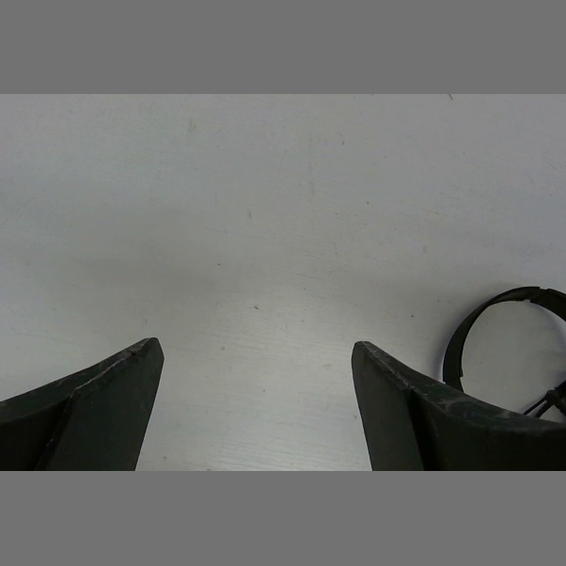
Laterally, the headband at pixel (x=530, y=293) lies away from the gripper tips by 253 millimetres right.
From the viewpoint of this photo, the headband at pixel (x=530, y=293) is 347 millimetres away.
